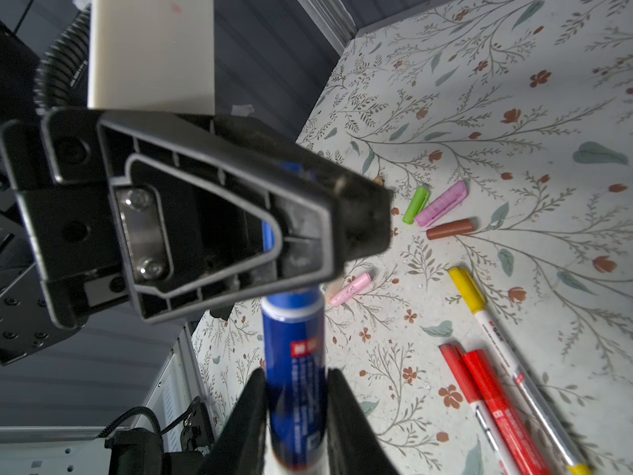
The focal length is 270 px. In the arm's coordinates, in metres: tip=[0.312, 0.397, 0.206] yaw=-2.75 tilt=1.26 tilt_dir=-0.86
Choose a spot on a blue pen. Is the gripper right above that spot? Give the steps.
Blue pen: at (292, 361)
Where the gripper would land: (469, 419)
Error right in the picture ~ 0.019 m (measured in the arm's xy plane; from this camera angle, the point appears left of the landing spot)
Error up in the picture ~ 0.000 m
Picture right, in the arm's axes = (cos(yaw), sin(yaw)) = (cos(-2.75), sin(-2.75)) = (-0.924, -0.382)
Picture up, in the arm's axes = (-sin(yaw), cos(yaw)) = (0.382, -0.924)
Move = error right * picture right + error up * picture up = 0.019 * (-0.924, -0.382) + 0.000 * (0.382, -0.924) = (-0.018, -0.007) m
Goal = tip + move = (0.312, 0.397) + (-0.018, -0.007) = (0.294, 0.390) m
Length of the move = sqrt((-0.018)**2 + (-0.007)**2) = 0.019 m
Lined up (within 0.02 m)? 0.019 < 0.02, so yes
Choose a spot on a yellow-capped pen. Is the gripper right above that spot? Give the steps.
Yellow-capped pen: at (466, 288)
Where the gripper would land: (469, 419)
Error right in the picture ~ 0.034 m
Error up in the picture ~ 0.085 m
Picture right, in the arm's axes = (cos(yaw), sin(yaw)) = (cos(-2.75), sin(-2.75)) = (-0.924, -0.382)
Picture up, in the arm's axes = (-sin(yaw), cos(yaw)) = (0.382, -0.924)
Move = error right * picture right + error up * picture up = 0.034 * (-0.924, -0.382) + 0.085 * (0.382, -0.924) = (0.001, -0.092) m
Goal = tip + move = (0.312, 0.397) + (0.001, -0.092) = (0.313, 0.305) m
Length of the move = sqrt(0.001**2 + (-0.092)**2) = 0.092 m
Lined up (within 0.02 m)? 0.092 >= 0.02, so no
